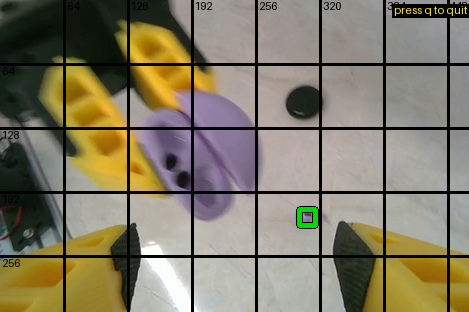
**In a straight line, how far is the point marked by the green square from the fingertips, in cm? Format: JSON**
{"answer_cm": 28.8}

